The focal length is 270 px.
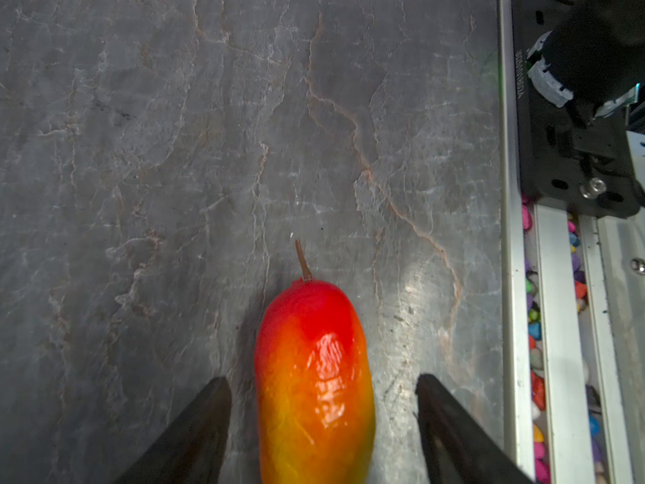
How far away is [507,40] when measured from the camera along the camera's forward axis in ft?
0.714

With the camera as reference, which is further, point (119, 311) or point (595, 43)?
point (595, 43)

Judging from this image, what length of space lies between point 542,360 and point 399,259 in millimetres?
93

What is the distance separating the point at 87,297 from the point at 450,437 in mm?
166

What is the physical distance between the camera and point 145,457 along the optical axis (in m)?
0.061

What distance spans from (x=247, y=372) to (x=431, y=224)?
0.413 ft

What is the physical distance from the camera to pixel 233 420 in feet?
0.411

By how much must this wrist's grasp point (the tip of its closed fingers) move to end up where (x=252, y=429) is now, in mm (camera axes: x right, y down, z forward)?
(-30, 31, 30)

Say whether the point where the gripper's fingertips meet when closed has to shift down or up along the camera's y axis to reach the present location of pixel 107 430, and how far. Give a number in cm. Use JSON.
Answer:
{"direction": "down", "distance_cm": 2.9}

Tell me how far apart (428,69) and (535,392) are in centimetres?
20.3

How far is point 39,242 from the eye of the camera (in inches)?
5.57

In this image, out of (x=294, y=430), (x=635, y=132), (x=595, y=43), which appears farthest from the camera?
(x=635, y=132)

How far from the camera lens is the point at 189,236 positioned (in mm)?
149

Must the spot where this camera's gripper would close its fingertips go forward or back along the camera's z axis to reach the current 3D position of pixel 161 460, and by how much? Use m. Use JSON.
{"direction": "back", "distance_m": 0.034}

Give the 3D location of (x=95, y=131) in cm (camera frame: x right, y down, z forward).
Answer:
(-13.9, -6.3, 16.3)

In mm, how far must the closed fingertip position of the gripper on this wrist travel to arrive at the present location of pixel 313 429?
9

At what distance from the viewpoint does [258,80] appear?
0.184 metres

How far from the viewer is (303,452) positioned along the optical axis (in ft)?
0.293

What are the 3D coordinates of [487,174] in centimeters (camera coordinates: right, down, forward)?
(10.6, -4.1, 17.6)

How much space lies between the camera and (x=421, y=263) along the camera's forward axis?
0.155 m

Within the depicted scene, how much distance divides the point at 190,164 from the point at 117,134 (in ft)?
0.163

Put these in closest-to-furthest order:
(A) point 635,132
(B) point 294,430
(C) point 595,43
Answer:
(B) point 294,430, (C) point 595,43, (A) point 635,132

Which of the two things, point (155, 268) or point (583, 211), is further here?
point (583, 211)

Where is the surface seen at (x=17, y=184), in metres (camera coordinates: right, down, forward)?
(-0.171, -0.030, 0.149)

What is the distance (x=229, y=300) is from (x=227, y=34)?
17.9cm

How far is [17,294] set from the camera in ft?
0.438
